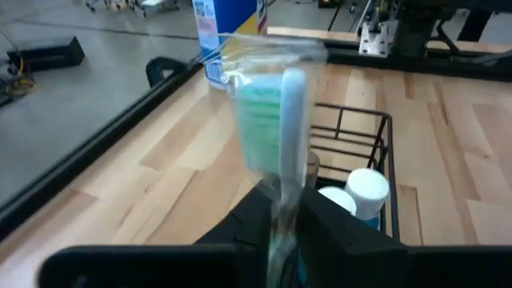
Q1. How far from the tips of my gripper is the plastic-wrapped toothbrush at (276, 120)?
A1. 4 cm.

